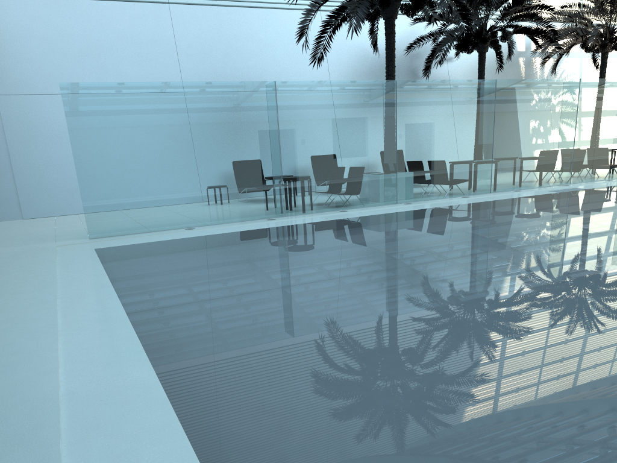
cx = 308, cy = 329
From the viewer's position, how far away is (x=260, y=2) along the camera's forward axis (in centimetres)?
1666

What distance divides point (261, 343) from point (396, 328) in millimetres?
1048

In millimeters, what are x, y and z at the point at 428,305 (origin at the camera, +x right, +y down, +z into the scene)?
(1046, -204, 4593)

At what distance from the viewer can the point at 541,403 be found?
9.18ft

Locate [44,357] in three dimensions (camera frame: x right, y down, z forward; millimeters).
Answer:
(-1913, 206, 3803)

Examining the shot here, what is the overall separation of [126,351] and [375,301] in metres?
2.20

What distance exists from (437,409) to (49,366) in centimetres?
261

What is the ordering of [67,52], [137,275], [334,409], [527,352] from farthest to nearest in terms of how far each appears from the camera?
[67,52] > [137,275] > [527,352] > [334,409]

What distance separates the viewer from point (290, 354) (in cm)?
368

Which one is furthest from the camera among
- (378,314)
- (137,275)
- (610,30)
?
(610,30)

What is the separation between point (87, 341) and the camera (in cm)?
417

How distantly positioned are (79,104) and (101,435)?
27.2 feet

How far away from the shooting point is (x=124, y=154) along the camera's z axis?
9.59 meters

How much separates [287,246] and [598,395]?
18.5 ft

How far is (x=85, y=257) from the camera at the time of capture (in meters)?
8.03

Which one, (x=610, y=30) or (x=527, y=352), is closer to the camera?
(x=527, y=352)

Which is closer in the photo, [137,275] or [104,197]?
[137,275]

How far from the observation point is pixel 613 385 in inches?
116

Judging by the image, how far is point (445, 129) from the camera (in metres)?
12.3

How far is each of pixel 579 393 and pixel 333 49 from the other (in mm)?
17815

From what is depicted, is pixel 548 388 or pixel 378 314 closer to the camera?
pixel 548 388

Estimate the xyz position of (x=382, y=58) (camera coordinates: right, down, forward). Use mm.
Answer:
(2597, -9515, 18486)

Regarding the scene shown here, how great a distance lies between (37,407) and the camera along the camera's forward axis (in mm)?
3023
